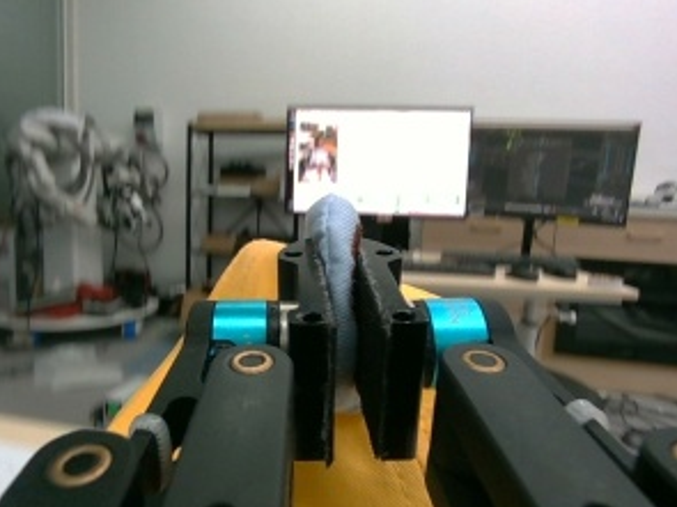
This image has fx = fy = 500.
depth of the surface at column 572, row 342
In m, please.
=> about 2.488 meters
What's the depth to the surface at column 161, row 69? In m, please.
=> about 3.305 meters
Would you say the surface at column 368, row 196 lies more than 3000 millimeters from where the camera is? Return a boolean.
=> false
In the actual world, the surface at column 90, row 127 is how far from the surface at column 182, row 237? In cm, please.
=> about 93.9 centimeters
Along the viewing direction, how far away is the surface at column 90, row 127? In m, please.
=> about 2.762 meters
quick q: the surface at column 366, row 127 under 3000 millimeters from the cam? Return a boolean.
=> true
